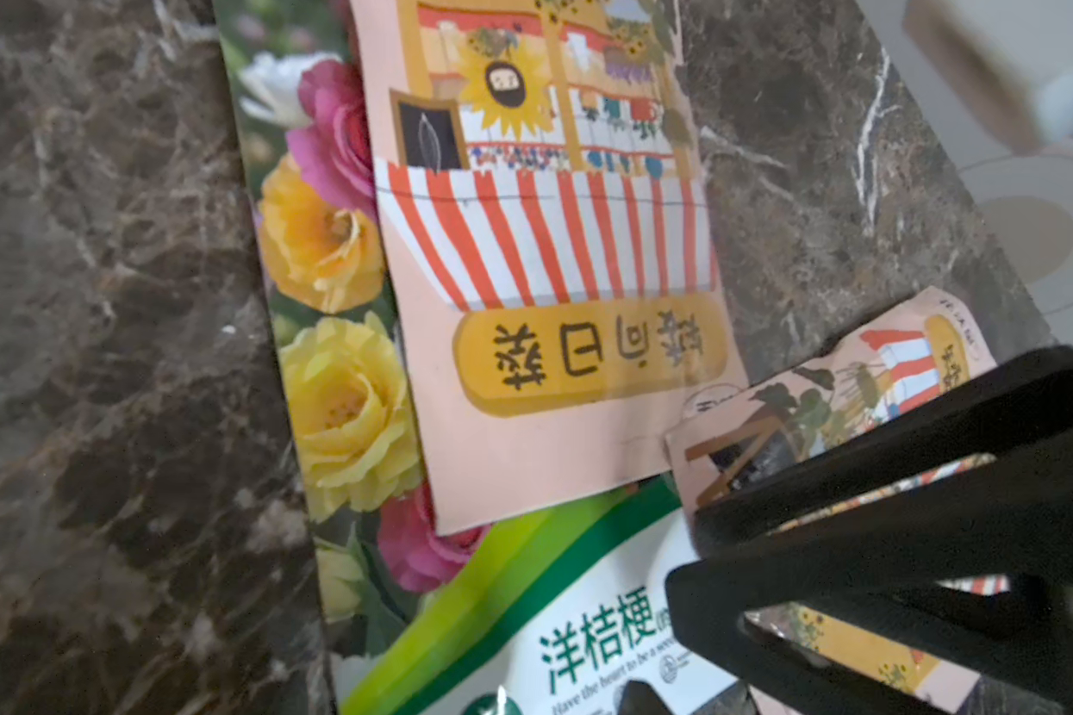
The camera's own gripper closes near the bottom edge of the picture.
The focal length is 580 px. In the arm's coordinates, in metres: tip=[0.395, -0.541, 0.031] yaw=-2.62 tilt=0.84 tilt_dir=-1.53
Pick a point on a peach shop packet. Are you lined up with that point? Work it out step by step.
Peach shop packet: pixel (527, 272)
Going straight down, the gripper lands at: (414, 691)
Error right in the image ≈ 0.026 m
Error up in the image ≈ 0.084 m
Image right, in the arm's axes = (cos(yaw), sin(yaw)) = (cos(-2.62), sin(-2.62)) = (-0.867, -0.498)
Image up, in the arm's axes = (-sin(yaw), cos(yaw)) = (0.498, -0.867)
Move = error right × image right + error up × image up = 0.026 × (-0.867, -0.498) + 0.084 × (0.498, -0.867) = (0.019, -0.086) m
Target = tip + move = (0.395, -0.541) + (0.019, -0.086) = (0.414, -0.627) m
Distance to move = √(0.019² + (-0.086)²) = 0.088 m
Lined up (within 0.02 m)? 0.088 ≥ 0.02, so no
